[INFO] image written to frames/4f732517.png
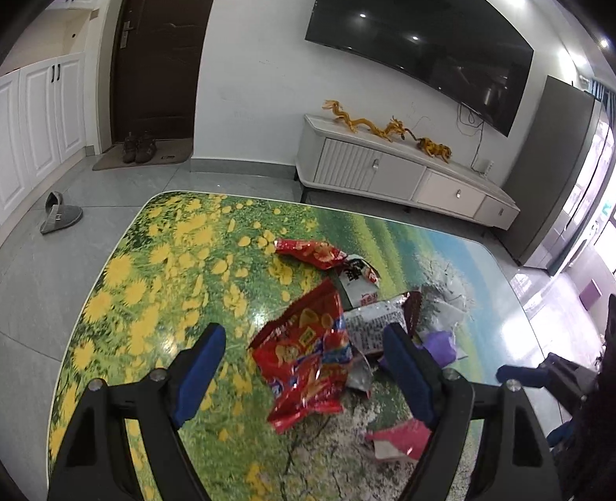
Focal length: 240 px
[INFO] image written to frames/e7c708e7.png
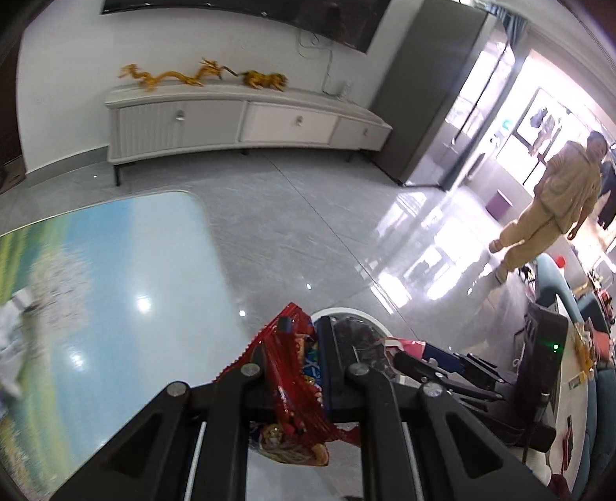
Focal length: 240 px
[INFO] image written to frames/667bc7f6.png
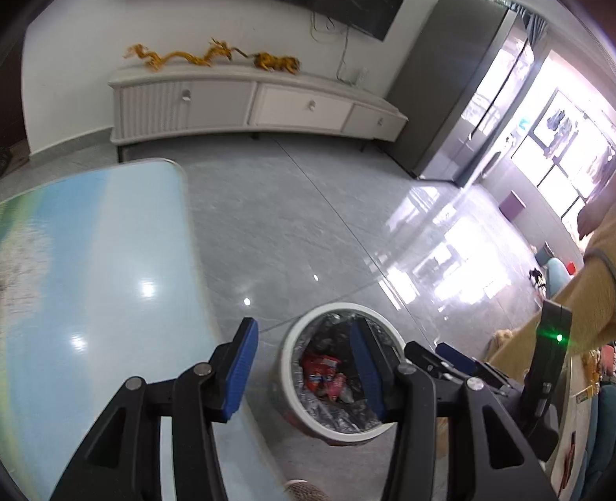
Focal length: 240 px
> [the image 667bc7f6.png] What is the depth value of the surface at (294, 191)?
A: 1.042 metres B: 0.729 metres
A: 1.042 metres
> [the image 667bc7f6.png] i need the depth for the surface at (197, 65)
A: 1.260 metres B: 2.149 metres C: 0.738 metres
C: 0.738 metres
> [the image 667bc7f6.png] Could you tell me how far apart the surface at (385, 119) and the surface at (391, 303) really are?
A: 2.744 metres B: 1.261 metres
B: 1.261 metres
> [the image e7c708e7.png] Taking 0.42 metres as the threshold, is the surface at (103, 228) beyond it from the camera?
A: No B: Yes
A: No
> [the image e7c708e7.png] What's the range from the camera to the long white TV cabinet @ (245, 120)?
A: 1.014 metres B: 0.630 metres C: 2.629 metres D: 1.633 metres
A: 1.014 metres
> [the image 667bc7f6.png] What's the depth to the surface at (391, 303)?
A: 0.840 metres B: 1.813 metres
A: 0.840 metres
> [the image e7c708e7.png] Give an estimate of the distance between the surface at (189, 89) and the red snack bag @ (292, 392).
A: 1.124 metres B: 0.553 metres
A: 1.124 metres
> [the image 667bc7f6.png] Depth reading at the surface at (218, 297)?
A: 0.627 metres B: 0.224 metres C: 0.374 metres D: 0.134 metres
A: 0.627 metres
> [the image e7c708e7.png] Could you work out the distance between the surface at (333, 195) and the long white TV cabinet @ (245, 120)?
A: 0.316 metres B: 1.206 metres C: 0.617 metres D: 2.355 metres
C: 0.617 metres
